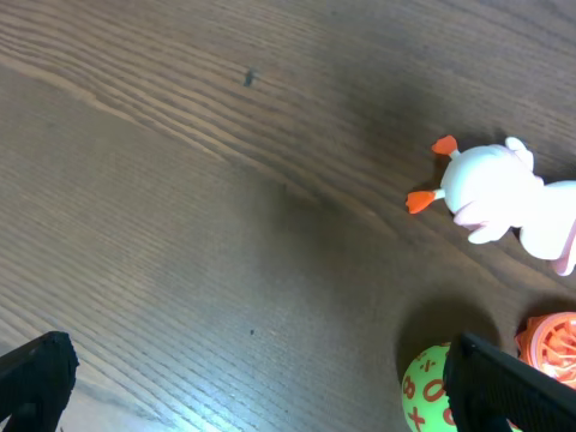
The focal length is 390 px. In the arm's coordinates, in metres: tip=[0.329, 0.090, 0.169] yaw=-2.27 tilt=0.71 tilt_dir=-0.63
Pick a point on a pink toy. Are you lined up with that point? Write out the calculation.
Pink toy: at (574, 216)
Spot straight below the gripper: (265, 330)
Gap right in the image ≈ 0.183 m
Gap up in the image ≈ 0.068 m
Image right, in the arm's axes = (cos(yaw), sin(yaw)) = (cos(-2.27), sin(-2.27)) = (-0.644, -0.765)
Image up, in the arm's axes = (-sin(yaw), cos(yaw)) = (0.765, -0.644)
Move = gap right × image right + gap up × image up = 0.183 × (-0.644, -0.765) + 0.068 × (0.765, -0.644) = (-0.066, -0.184) m
Target = tip + move = (0.329, 0.090) + (-0.066, -0.184) = (0.263, -0.094) m
Length of the move = √((-0.066)² + (-0.184)²) = 0.195 m
Lined up (within 0.02 m)? 0.195 ≥ 0.02, so no
